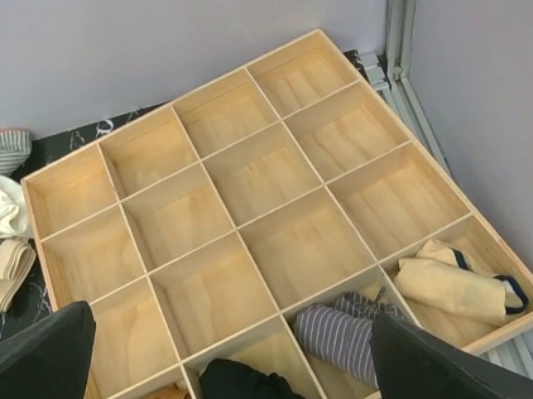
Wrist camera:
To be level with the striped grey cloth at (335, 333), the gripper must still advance 6.4 inches.
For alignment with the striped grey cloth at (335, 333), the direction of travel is right.
